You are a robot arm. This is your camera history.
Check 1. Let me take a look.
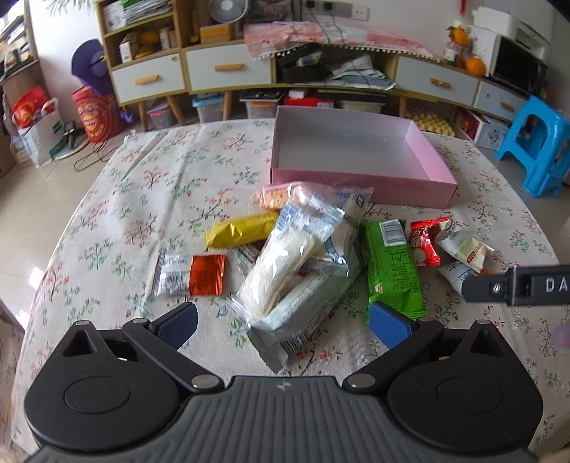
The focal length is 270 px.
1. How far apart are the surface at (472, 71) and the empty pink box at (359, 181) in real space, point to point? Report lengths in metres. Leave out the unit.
1.237
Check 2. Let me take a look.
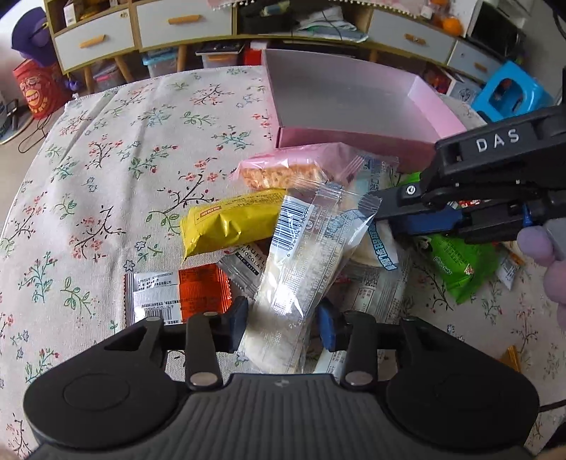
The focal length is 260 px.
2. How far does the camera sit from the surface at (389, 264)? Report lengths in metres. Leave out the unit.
0.141
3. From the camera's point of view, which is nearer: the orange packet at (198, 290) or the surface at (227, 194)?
orange packet at (198, 290)
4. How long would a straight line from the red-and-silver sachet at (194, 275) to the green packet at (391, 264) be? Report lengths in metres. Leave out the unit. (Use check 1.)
0.185
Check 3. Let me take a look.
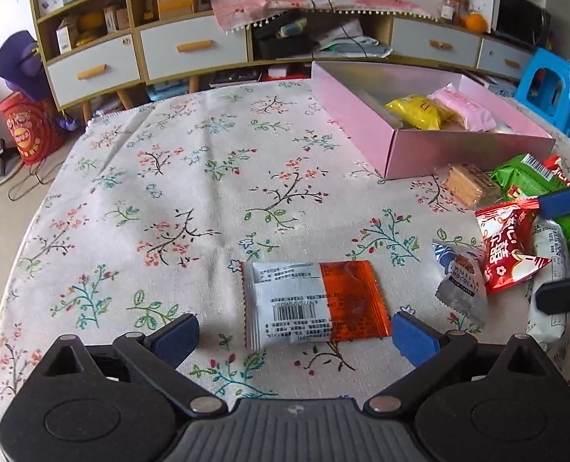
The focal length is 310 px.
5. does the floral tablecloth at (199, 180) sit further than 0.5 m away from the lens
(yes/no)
No.
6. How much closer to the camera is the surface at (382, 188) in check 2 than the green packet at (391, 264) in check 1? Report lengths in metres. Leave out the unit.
0.058
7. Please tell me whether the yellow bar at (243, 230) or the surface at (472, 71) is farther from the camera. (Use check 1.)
surface at (472, 71)
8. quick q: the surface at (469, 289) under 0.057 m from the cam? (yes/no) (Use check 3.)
No.
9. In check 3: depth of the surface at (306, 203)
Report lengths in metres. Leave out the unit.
0.214
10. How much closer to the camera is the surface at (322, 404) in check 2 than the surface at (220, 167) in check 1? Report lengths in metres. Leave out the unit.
0.325
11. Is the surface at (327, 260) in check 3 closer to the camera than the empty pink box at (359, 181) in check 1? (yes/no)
Yes.
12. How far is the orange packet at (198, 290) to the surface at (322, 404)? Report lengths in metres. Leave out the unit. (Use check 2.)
0.127
